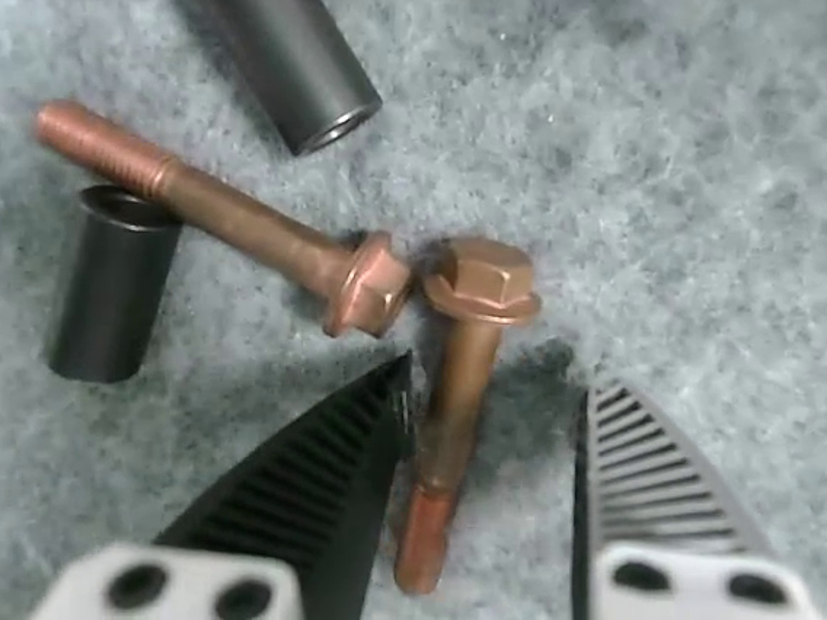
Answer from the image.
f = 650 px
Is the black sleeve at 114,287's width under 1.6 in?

yes

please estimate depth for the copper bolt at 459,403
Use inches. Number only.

4.8

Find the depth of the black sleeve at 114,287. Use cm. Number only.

11.8

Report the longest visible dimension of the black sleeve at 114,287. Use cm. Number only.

3.6

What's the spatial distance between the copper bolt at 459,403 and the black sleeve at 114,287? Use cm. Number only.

6.6

